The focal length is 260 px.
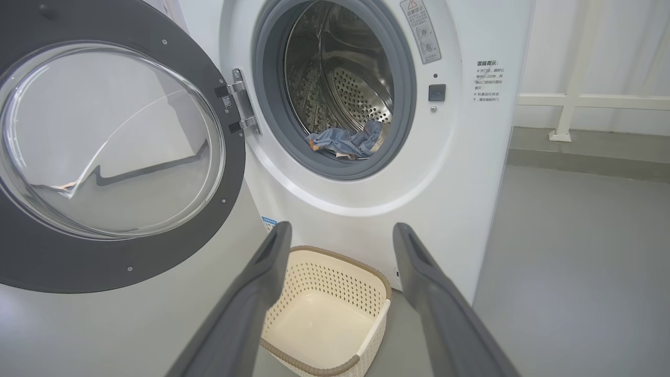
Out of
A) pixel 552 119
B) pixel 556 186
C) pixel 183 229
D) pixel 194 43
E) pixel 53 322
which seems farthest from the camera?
pixel 552 119

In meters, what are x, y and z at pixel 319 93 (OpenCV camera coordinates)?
(-0.044, -0.366, 0.816)

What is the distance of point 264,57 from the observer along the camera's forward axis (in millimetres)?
476

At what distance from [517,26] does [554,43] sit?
981mm

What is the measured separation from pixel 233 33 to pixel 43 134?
1.136ft

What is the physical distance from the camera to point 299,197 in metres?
0.612

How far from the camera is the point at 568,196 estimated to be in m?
0.824

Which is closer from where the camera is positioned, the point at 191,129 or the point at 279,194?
the point at 191,129

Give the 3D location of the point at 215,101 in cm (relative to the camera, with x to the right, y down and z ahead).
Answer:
(-23.4, -21.4, 51.0)

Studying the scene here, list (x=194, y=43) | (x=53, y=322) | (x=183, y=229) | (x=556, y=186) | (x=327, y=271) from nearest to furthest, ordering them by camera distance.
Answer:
1. (x=194, y=43)
2. (x=183, y=229)
3. (x=327, y=271)
4. (x=53, y=322)
5. (x=556, y=186)

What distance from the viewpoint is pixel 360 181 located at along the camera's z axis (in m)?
0.512

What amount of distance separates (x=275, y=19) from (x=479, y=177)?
15.97 inches

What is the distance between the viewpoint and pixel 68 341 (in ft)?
2.165

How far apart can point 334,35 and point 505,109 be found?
0.592 m

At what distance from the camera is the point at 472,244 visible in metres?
0.428

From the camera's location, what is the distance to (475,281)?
471 mm

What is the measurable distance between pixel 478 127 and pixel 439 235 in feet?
0.649

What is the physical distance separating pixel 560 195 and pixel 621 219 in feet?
0.550

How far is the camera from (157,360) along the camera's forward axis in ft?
1.913

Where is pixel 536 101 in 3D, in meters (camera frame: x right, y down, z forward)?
(0.802, -0.425, 0.986)

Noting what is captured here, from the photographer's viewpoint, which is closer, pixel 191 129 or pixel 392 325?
pixel 191 129

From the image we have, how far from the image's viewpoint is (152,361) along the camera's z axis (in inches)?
23.05

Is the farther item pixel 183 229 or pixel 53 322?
pixel 53 322
